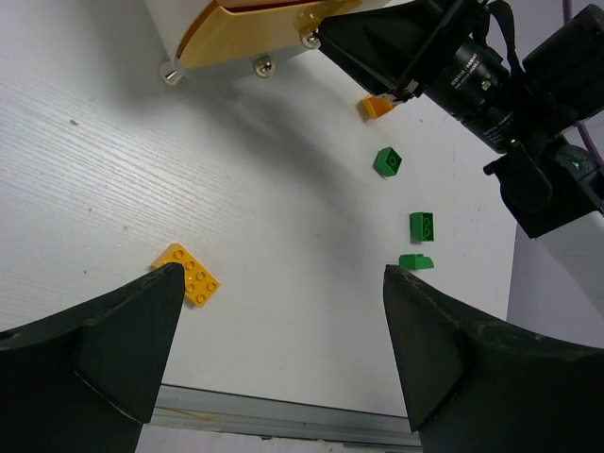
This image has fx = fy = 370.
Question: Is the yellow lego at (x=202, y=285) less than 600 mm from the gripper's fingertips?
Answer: Yes

